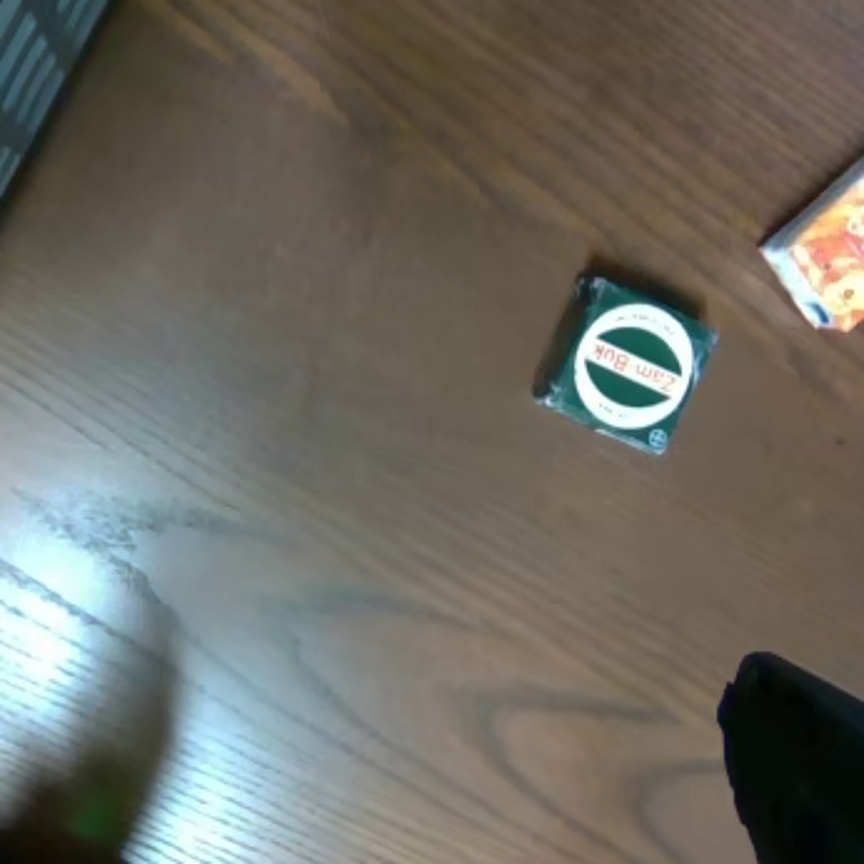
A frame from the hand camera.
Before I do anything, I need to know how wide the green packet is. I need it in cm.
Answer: 6.3
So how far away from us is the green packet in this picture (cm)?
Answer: 36.3
